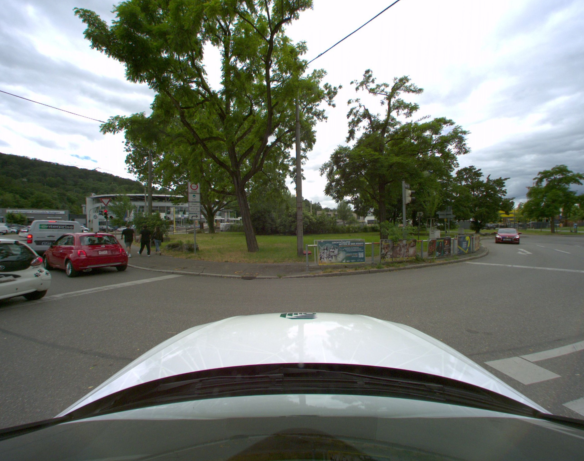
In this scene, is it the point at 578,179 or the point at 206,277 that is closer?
the point at 206,277

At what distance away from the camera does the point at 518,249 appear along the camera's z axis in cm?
1491

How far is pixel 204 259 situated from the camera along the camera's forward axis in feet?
36.1

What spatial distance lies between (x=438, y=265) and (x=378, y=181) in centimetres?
742

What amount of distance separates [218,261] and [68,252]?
5134 millimetres

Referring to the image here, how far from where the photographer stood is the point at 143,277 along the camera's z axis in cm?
790

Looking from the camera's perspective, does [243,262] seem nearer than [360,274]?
No

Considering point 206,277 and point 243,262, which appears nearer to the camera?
point 206,277

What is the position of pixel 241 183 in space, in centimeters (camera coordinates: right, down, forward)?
(-271, -246, 1185)

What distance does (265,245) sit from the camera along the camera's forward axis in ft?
52.6

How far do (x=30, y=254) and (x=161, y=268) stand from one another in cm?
441

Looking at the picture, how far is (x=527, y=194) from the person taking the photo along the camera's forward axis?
44543 millimetres

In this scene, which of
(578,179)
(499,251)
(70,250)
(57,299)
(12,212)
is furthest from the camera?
(12,212)

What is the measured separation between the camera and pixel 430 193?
24.4 meters

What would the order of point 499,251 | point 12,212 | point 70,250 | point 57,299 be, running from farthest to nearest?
point 12,212 > point 499,251 > point 70,250 > point 57,299

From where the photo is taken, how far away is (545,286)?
5.58 meters

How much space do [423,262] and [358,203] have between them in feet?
70.3

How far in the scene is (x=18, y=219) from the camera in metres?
61.8

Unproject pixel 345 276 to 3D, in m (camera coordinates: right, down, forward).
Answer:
(1.87, 1.60, 7.74)

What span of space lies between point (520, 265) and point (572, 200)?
53.8 m

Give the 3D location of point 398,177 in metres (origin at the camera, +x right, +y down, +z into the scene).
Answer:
(6.41, -3.19, 13.22)

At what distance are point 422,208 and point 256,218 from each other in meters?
22.2

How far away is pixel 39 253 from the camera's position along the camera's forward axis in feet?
17.0
